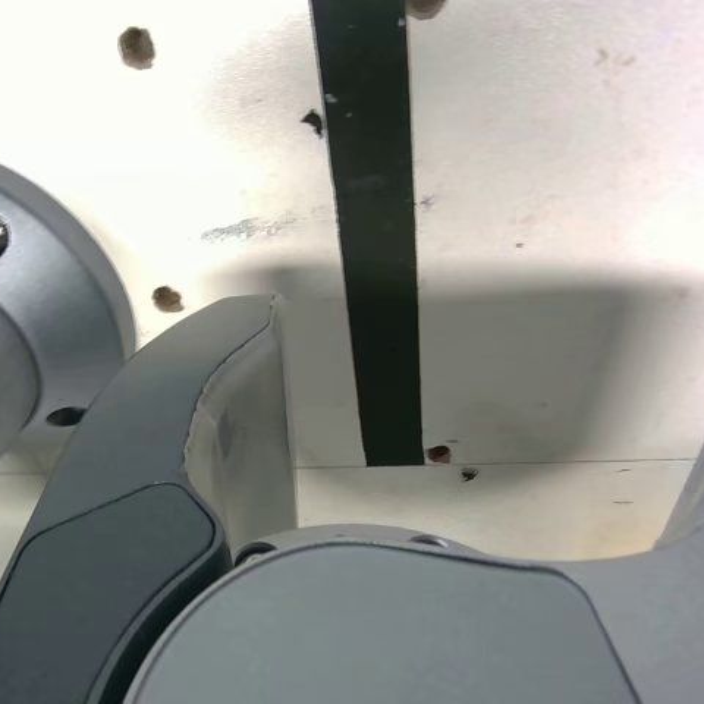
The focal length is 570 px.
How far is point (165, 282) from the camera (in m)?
0.167
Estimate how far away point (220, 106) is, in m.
0.136
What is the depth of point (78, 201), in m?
0.155
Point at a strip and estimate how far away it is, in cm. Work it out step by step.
Pixel: (377, 219)
Endpoints: (340, 235), (416, 226)
Apparent span = sqrt((416 - 340)^2 + (235 - 226)^2) = 77 px
Physical span ≈ 2.0 cm
Depth = focal length * physical span / apparent span = 570 * 2.0 / 77 = 14.8 cm
